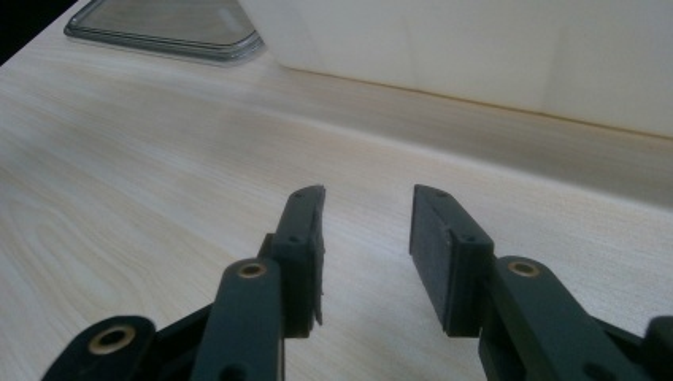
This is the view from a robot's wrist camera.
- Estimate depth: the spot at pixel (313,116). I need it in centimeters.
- 20.0 cm.
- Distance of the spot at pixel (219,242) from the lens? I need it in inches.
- 7.0 in.
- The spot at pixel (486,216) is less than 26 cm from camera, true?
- Yes.
